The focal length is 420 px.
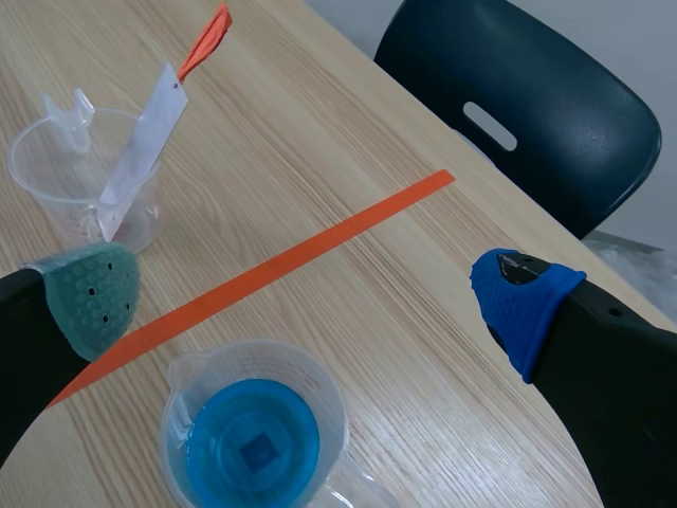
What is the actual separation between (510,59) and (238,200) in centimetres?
45.9

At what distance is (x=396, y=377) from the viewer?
33.0 cm

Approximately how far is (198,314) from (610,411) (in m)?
0.301

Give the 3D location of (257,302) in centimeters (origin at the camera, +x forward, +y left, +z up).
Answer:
(34.1, 7.2, -4.1)

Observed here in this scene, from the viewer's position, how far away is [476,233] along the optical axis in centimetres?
43.3

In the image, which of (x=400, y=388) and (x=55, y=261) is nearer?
(x=55, y=261)

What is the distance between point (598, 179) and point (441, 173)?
8.99 inches

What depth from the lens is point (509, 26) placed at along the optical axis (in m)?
0.591

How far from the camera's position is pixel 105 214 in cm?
27.6

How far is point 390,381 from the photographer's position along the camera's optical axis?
1.073 feet

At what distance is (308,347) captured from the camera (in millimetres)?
328

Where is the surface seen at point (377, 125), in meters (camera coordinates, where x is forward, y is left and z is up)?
(0.499, -0.039, 0.153)

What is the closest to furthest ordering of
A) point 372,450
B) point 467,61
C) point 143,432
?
point 143,432 → point 372,450 → point 467,61

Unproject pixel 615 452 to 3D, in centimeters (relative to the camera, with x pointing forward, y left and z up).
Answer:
(7.3, -4.8, -3.6)

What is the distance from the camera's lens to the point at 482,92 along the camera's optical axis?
63.1cm

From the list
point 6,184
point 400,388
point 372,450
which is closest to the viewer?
point 372,450

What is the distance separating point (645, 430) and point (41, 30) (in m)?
0.635

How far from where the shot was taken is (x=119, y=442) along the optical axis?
26.7cm

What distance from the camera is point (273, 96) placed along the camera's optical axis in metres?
0.490

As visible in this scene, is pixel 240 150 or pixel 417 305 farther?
pixel 240 150

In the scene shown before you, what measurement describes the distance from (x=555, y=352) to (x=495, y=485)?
10.51 inches

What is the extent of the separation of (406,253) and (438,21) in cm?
43.4

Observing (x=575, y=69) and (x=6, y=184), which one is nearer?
(x=6, y=184)
